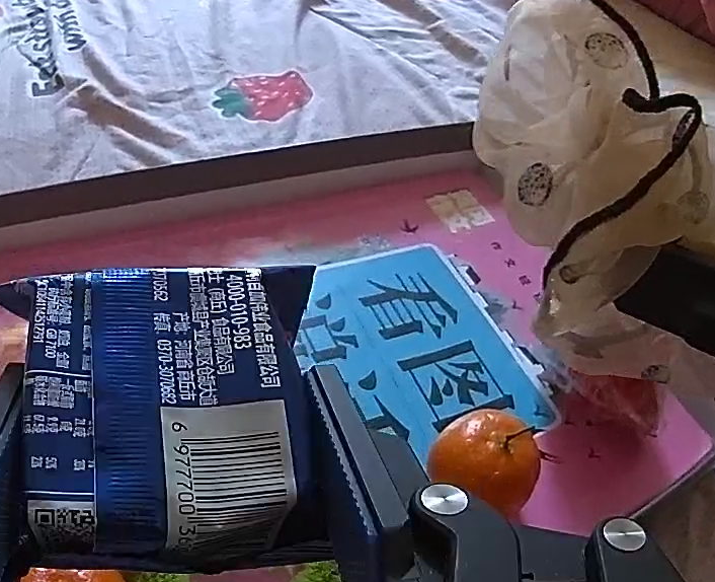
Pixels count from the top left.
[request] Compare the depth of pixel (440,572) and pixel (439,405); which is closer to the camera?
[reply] pixel (440,572)
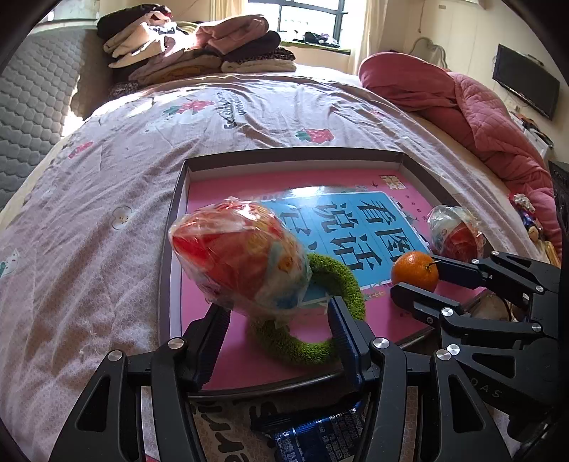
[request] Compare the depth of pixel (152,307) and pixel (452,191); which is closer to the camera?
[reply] pixel (152,307)
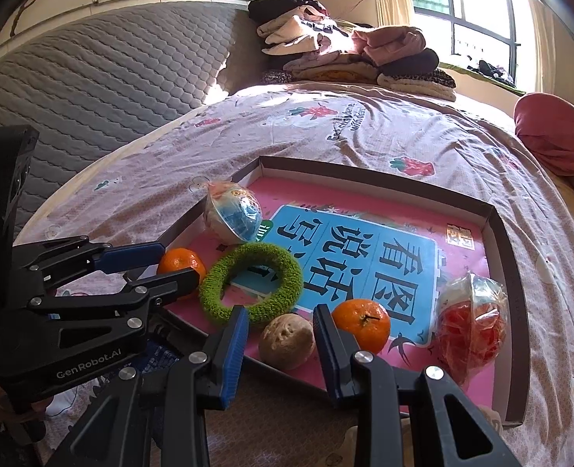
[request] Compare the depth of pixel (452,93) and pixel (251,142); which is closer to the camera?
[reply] pixel (251,142)
